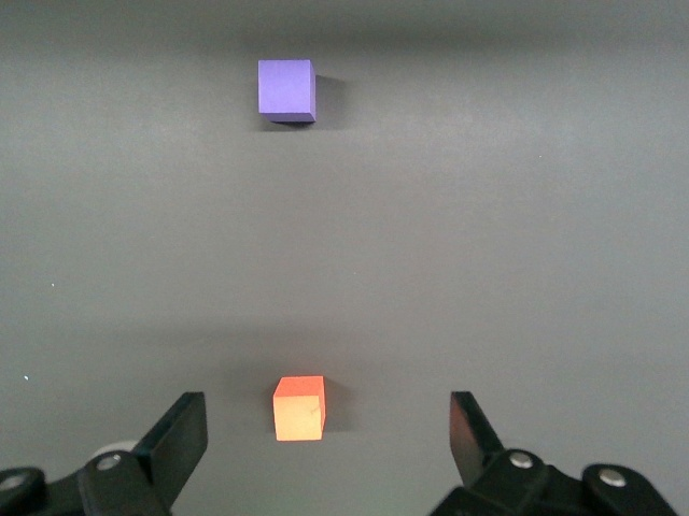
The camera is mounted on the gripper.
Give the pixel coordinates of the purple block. (286, 89)
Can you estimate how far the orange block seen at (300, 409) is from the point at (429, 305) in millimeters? 220 mm
